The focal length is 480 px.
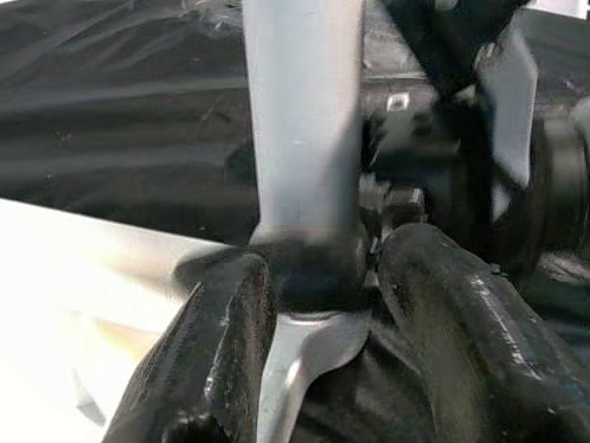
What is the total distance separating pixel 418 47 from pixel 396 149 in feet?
0.10

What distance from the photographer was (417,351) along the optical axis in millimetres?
83

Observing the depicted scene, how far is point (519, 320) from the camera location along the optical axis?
6.5 centimetres

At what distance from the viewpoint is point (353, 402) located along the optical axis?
19.2cm

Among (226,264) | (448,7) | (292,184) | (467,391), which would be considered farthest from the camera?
(292,184)

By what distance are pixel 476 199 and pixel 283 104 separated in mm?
67

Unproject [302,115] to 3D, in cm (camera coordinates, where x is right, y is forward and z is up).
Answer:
(0.2, 15.0, 3.3)

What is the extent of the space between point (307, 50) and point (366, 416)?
0.14 metres

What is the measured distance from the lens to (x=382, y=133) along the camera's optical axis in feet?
0.52

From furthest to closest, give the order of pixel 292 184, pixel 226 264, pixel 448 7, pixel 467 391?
pixel 292 184 > pixel 448 7 > pixel 226 264 > pixel 467 391

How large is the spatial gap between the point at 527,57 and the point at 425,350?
0.308 feet

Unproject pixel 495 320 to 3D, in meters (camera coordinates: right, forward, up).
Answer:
(0.027, 0.065, -0.013)

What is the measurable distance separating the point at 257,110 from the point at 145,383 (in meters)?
0.11

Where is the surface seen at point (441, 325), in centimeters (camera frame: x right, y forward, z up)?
(2.2, 7.2, -1.5)

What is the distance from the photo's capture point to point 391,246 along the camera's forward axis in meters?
0.10

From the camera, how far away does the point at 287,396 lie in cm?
17.6

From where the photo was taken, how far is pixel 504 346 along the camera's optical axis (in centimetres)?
6.2

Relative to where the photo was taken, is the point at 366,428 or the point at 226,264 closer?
the point at 226,264

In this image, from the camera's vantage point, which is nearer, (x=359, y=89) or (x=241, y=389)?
(x=241, y=389)

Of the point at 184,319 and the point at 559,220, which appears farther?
the point at 559,220

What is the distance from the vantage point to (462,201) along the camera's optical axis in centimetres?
15.1

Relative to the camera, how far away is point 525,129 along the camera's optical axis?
0.456ft
